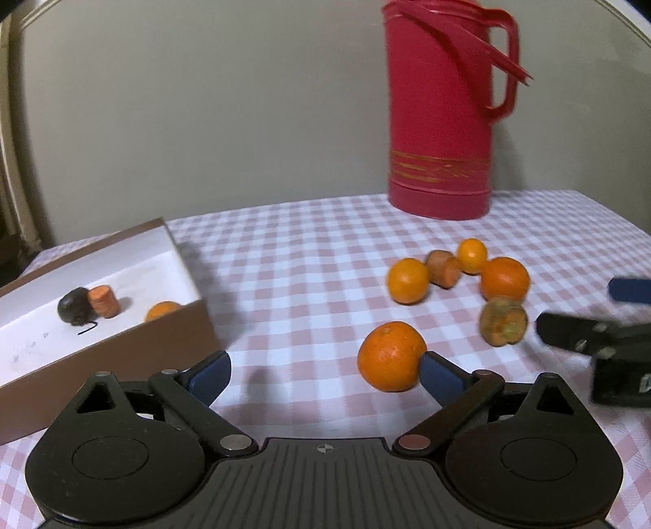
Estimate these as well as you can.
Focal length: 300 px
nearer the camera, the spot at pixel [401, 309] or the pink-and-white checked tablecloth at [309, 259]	spot at pixel [401, 309]
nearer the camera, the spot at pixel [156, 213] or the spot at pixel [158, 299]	spot at pixel [158, 299]
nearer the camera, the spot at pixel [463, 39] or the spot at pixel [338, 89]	spot at pixel [463, 39]
